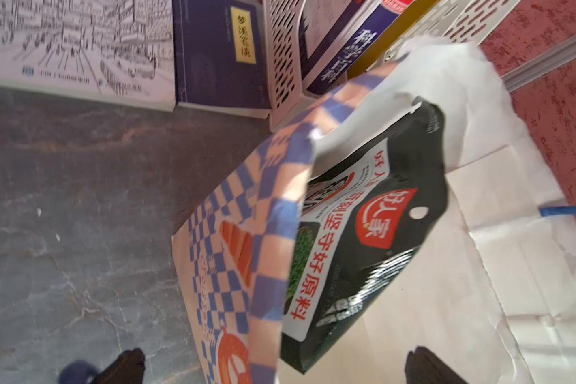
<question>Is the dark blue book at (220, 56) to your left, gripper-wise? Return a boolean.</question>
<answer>true</answer>
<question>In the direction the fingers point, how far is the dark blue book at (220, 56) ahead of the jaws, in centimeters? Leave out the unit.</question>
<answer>38.2</answer>
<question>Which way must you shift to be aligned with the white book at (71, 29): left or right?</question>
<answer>left</answer>
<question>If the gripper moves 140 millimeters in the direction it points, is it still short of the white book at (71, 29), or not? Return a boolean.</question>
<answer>true</answer>
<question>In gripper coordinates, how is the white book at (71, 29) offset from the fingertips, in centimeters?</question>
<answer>22.7 to the left, 11.7 up, 29.4 forward</answer>
